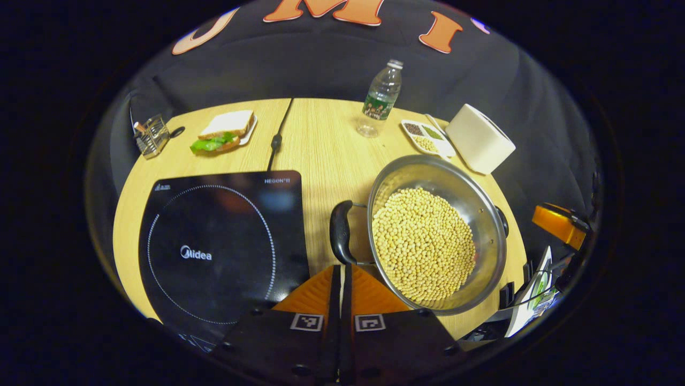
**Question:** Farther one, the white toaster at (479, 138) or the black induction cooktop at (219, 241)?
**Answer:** The white toaster

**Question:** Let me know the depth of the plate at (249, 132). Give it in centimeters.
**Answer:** 27.9 centimetres

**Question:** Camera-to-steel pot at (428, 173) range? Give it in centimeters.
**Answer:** 25.6 centimetres

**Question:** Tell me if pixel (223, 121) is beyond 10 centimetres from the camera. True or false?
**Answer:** True

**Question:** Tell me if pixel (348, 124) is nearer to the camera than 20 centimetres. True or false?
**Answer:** False

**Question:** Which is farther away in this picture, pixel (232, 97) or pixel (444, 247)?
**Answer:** Pixel (232, 97)

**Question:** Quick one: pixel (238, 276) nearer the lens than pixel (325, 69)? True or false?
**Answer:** True

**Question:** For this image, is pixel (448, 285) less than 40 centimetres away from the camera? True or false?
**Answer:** True

